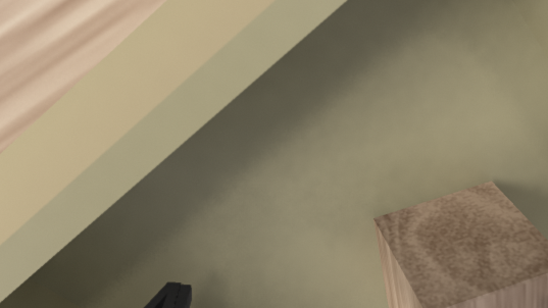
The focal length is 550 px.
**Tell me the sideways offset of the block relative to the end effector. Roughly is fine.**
1 in right.

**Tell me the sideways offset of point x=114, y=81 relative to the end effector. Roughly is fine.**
2 in left.

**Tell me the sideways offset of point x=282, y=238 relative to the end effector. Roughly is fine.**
1 in left.

